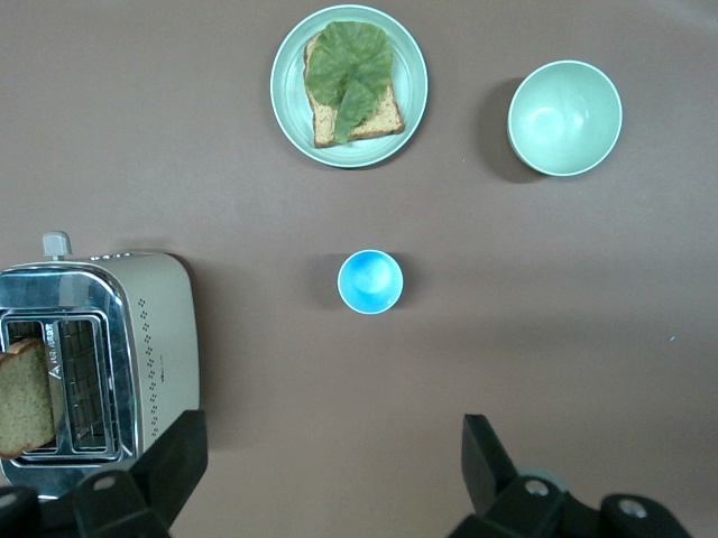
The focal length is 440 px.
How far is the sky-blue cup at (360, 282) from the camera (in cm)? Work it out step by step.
True size ≈ 8.2 cm
Opposite edges: (338, 282), (402, 282)
Apparent size = 402 - 338 = 64 px
Distance from the camera = focal length × true size / apparent size = 440 × 8.2 / 64 = 56.4 cm
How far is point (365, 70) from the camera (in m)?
0.535
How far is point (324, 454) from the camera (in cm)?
62.7
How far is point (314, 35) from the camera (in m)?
0.546
